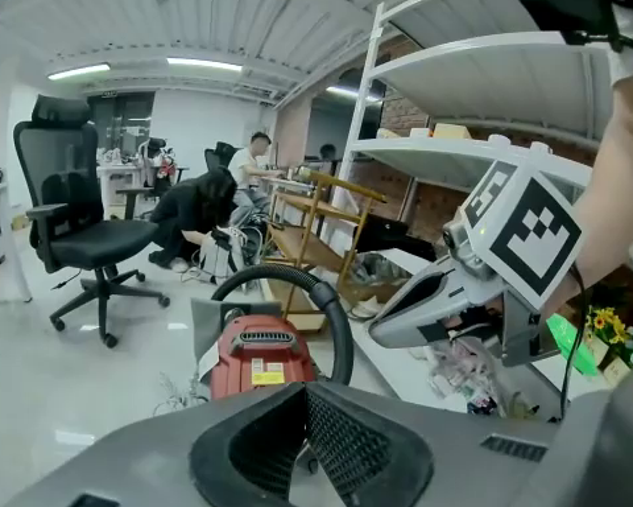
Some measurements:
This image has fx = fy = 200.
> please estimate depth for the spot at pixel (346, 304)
about 106.7cm
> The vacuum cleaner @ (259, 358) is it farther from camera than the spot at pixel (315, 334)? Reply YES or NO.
NO
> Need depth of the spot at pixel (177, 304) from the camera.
about 97.3cm
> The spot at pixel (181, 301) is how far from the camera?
about 100.3cm
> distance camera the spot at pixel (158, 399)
about 46.6cm
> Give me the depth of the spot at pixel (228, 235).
about 114.0cm
